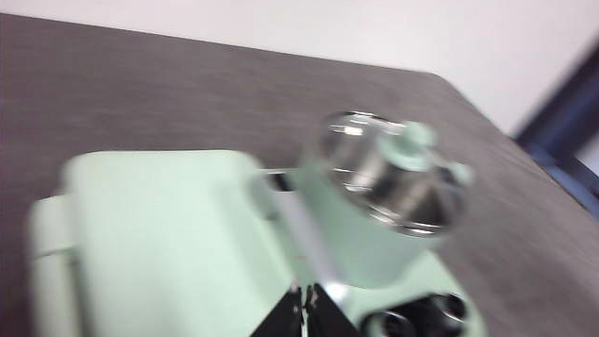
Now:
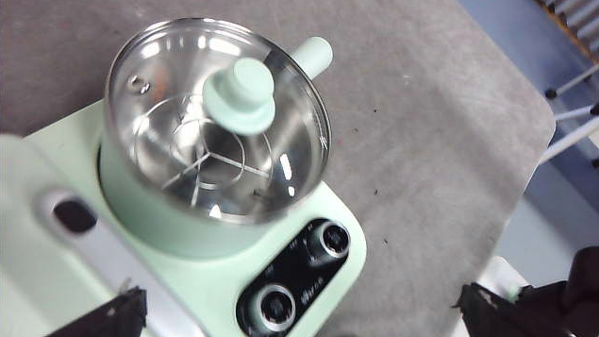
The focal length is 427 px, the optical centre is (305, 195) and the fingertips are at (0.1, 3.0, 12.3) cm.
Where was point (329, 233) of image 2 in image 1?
[452, 302]
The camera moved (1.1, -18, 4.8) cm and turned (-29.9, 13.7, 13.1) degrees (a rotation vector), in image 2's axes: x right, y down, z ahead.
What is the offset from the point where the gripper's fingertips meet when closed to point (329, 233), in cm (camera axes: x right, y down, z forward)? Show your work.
Same point in image 1: (452, 302)
Lens distortion: small
With the camera's turn undone = (452, 302) rotated by (29.9, -13.7, -13.1) degrees = (339, 51)
Disparity in y = 51 - 233 = -182 px
Pixels from centre = 51 - 195 = -144 px
Depth = (focal length * move down - pixels from centre * move ahead) / disparity = (427 * (-18) - (-144) * 4.8) / (-182) = (-7686 - (-691.2)) / (-182) = -6994.8 / (-182) = 38.4 cm
Right of the camera = (x - centre x) * depth / focal length = (329 - 305) * 38.4 / 427 = 2.2 cm
Down from the camera = (y - centre y) * depth / focal length = (233 - 195) * 38.4 / 427 = 3.4 cm
From the fingertips = (right, down, depth) - fingertips = (2.2, 3.4, 38.4) - (0.1, 3.0, 12.3) = (2.1, 0.4, 26.1) cm
Between the fingers? no
